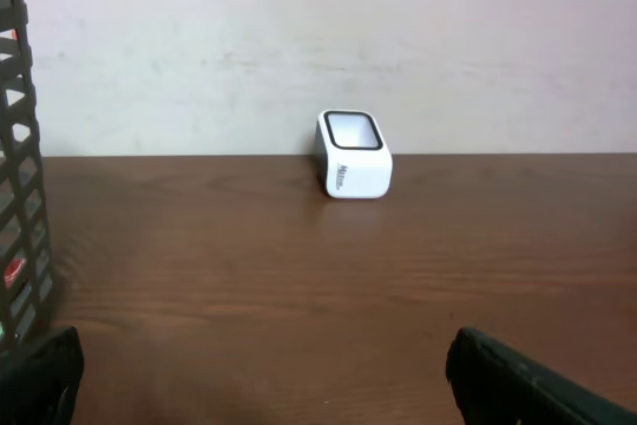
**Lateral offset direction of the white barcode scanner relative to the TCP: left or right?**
Right

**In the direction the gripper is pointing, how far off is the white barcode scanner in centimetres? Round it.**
Approximately 41 centimetres

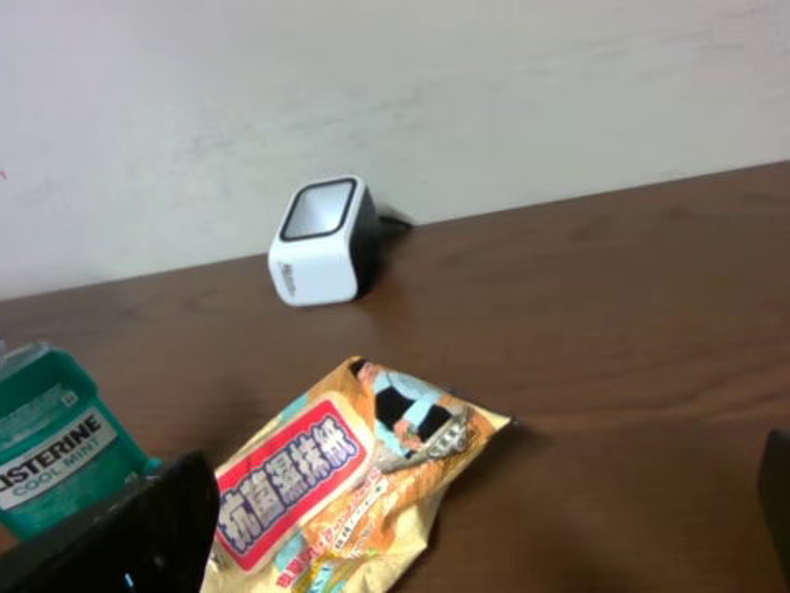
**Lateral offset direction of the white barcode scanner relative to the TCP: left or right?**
Left

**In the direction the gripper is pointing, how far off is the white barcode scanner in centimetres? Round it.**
Approximately 40 centimetres

